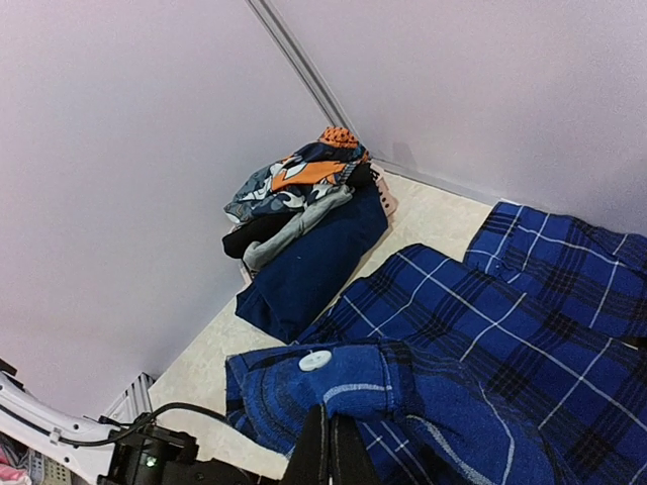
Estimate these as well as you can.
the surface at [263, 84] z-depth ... 62 cm.
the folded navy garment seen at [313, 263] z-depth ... 53 cm.
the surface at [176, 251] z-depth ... 65 cm.
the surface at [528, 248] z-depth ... 41 cm.
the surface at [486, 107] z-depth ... 39 cm.
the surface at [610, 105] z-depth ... 24 cm.
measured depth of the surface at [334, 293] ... 55 cm.
